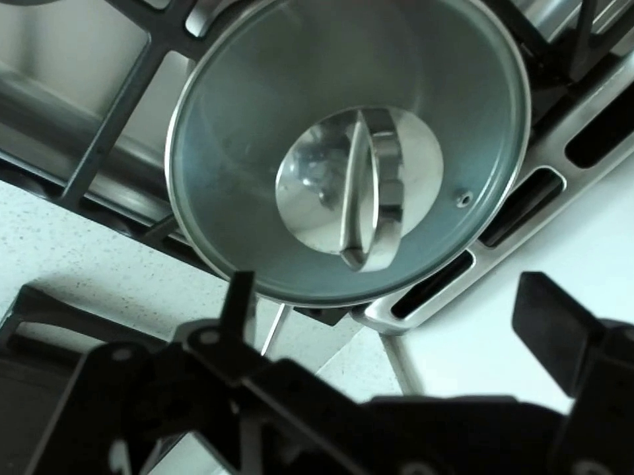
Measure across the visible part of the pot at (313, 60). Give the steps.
Actual size ~ 17.0 cm
Opposite edges: (166, 153), (523, 153)
Size in pixels = 523 - 166 = 357 px
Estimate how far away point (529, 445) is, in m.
0.084
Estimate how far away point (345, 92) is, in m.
0.210
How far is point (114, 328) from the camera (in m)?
0.438
